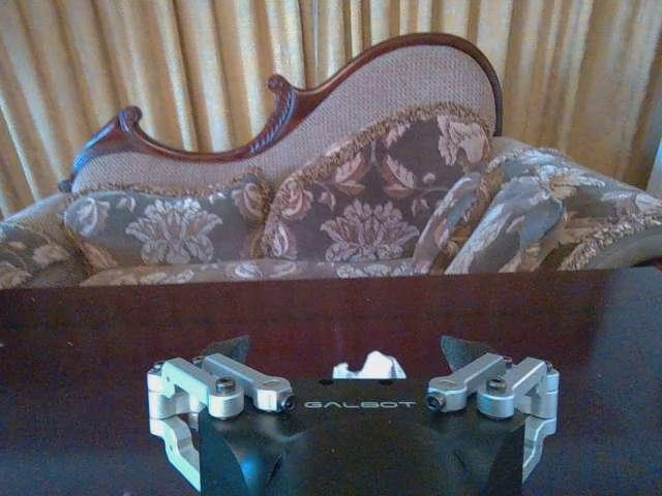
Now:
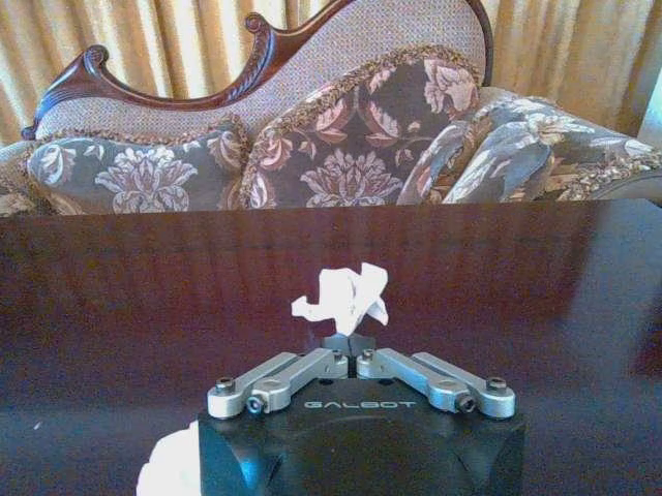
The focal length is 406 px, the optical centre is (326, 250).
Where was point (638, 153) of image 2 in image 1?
[649, 208]
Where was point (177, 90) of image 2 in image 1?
[202, 144]
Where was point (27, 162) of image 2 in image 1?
[64, 214]
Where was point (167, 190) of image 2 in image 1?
[192, 239]
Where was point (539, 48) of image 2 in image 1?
[546, 97]
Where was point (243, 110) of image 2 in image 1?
[265, 162]
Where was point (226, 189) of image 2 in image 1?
[248, 237]
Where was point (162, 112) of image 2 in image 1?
[189, 165]
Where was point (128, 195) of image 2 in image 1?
[156, 244]
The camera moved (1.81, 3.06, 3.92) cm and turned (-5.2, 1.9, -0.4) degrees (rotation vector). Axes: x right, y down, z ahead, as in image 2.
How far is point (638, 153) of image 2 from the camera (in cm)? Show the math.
Same point in image 1: (649, 208)
Lens distortion: small
Corrected for the turn = (649, 208) rotated by (5.2, -1.9, 0.4) degrees = (632, 174)
Parallax in y = 174 - 153 = 21 px
Pixels from centre = 174 - 250 = -76 px
Depth = (focal length * move down - pixels from centre * move ahead) / parallax = (406 * 3.06 - (-76) * 3.92) / 21 = (1242.36 - (-297.92)) / 21 = 1540.28 / 21 = 73.3 cm
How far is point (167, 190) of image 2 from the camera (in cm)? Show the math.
Same point in image 1: (192, 239)
Lens distortion: small
Corrected for the turn = (192, 239) rotated by (5.2, -1.9, 0.4) degrees = (176, 201)
Parallax in y = 201 - 190 = 11 px
Pixels from centre = 201 - 250 = -49 px
Depth = (focal length * move down - pixels from centre * move ahead) / parallax = (406 * 3.06 - (-49) * 3.92) / 11 = (1242.36 - (-192.08)) / 11 = 1434.44 / 11 = 130.4 cm
